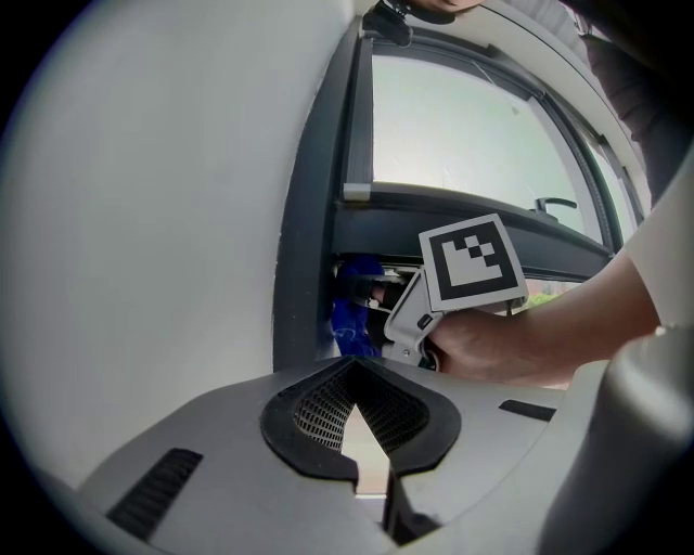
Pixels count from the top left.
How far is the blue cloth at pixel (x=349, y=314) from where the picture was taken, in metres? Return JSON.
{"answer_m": 0.194}
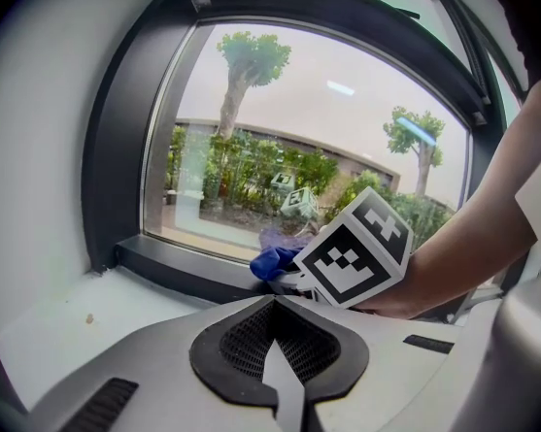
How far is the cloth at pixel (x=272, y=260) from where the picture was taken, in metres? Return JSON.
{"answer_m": 0.214}
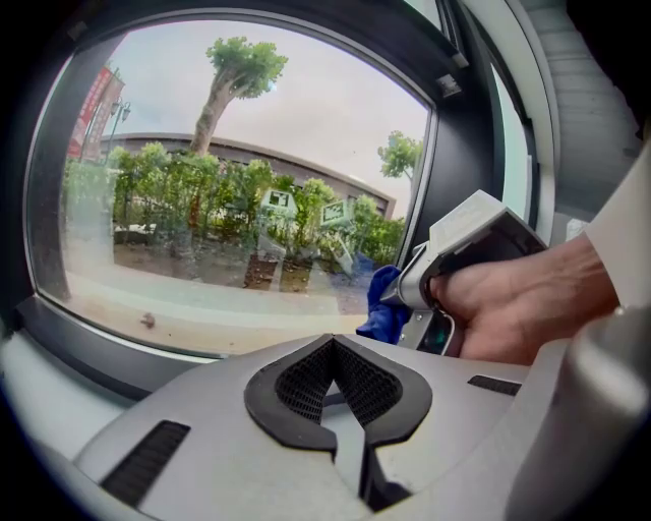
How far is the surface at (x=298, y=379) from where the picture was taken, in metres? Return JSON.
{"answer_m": 0.066}
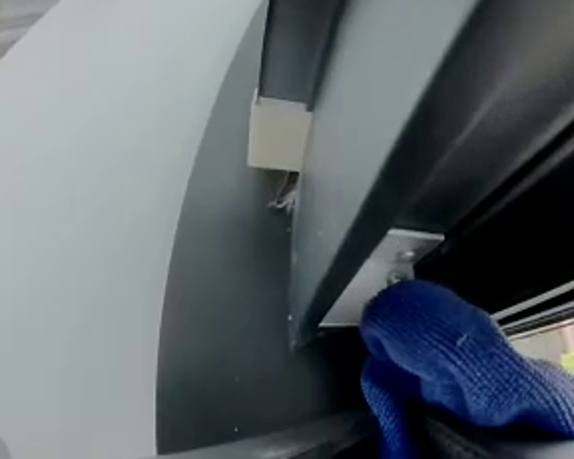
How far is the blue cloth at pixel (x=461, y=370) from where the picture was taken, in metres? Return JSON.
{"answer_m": 0.066}
